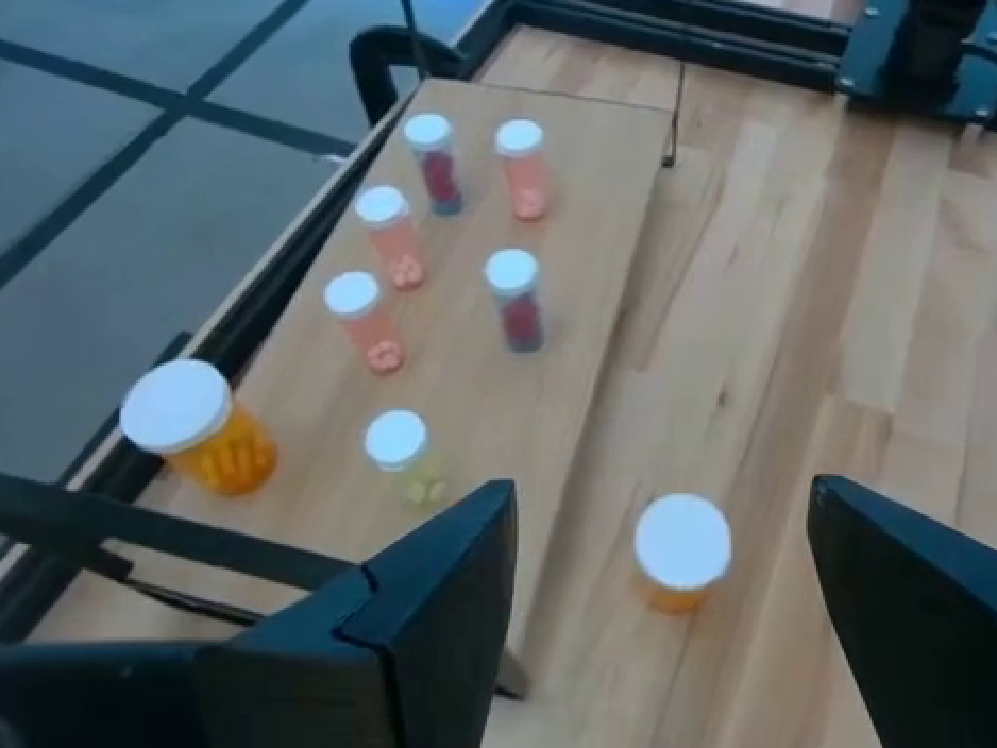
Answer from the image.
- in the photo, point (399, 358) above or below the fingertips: above
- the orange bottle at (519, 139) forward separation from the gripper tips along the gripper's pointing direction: 333mm
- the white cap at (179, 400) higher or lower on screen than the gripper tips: higher
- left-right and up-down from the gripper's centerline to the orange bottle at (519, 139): left: 59mm, up: 56mm
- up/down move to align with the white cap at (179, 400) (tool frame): down: 54mm
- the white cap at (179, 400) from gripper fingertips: 281mm
